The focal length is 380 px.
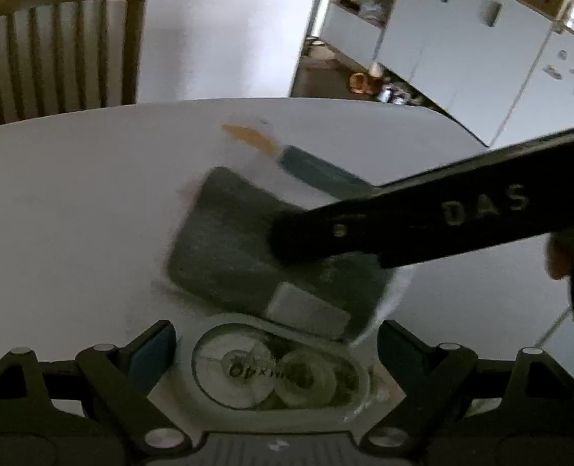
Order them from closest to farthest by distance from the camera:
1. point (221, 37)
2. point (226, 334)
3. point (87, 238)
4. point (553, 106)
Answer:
point (226, 334), point (87, 238), point (221, 37), point (553, 106)

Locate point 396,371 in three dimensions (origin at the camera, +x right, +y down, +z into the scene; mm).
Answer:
(36, 45, 115)

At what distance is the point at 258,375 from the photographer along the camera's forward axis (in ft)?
0.415

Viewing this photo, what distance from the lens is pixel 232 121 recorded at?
0.925 feet

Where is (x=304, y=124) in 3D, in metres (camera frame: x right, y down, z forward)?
(0.015, -0.089, 0.305)

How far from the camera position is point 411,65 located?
2054 mm

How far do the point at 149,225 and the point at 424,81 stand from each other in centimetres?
221.5

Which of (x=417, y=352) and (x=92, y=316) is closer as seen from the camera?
(x=417, y=352)

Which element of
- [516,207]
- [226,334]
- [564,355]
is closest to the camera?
[516,207]

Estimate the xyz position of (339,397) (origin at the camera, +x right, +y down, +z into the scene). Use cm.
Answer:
(1.9, 5.8, 12.6)

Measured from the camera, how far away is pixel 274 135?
28.1 cm

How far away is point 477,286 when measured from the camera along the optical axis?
0.224 m

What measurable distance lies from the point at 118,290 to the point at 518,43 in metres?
1.998

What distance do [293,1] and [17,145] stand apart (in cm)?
96.5

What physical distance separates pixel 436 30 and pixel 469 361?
2228mm

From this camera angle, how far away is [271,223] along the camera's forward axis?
152 millimetres

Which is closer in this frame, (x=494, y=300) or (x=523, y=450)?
(x=523, y=450)

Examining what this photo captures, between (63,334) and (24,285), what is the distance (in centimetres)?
3.5

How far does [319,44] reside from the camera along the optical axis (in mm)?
2505

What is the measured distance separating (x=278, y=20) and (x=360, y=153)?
2.841 feet

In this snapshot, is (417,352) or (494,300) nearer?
(417,352)

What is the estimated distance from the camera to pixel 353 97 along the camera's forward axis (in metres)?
2.216

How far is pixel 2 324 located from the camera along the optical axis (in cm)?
13.3
